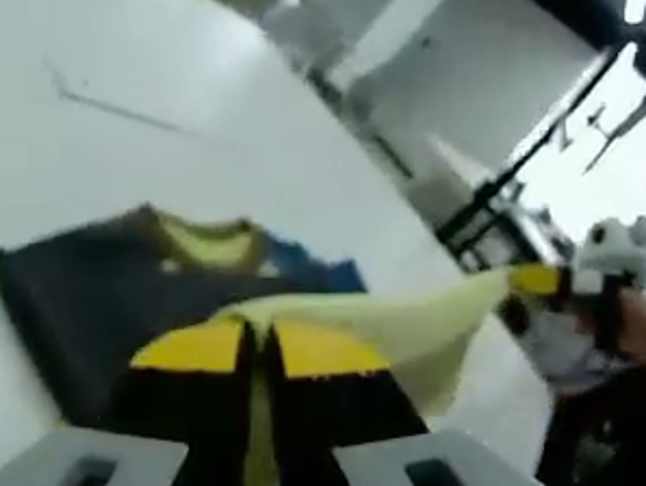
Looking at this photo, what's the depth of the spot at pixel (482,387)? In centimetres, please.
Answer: 57.9
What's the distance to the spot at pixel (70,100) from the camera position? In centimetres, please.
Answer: 34.4
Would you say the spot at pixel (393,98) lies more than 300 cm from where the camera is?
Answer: Yes.
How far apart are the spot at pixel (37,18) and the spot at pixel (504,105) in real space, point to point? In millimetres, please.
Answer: 4798
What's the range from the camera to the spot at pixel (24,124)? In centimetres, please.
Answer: 28.1
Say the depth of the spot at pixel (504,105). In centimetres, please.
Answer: 446.2
